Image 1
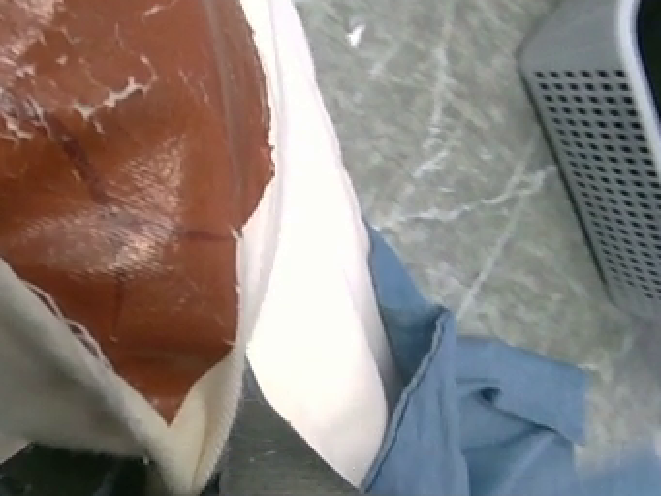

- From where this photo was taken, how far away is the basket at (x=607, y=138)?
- 59.2 cm
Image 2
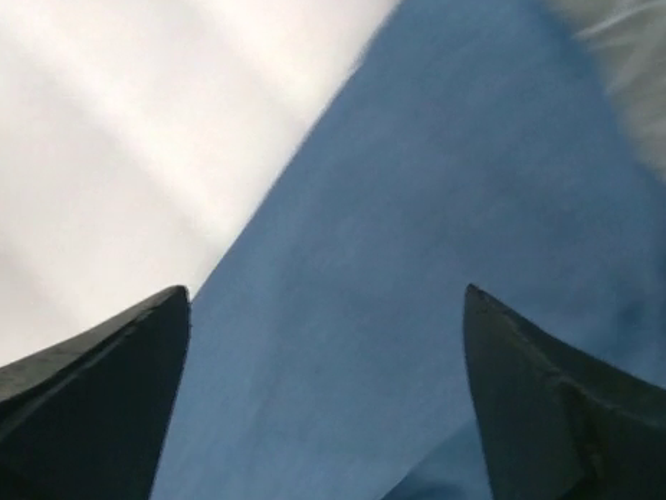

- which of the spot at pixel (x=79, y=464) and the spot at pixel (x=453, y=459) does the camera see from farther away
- the spot at pixel (x=453, y=459)
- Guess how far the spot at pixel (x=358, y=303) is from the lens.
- 25.7 cm
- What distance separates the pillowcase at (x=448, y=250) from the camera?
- 26.1 cm
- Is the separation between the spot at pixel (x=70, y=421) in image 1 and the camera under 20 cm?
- yes
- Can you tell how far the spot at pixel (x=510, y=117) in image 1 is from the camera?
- 61.6 cm
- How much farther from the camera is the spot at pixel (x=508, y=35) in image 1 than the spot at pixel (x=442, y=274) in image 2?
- 34.9 cm
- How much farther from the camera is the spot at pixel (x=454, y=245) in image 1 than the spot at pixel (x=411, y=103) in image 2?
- 31.9 cm
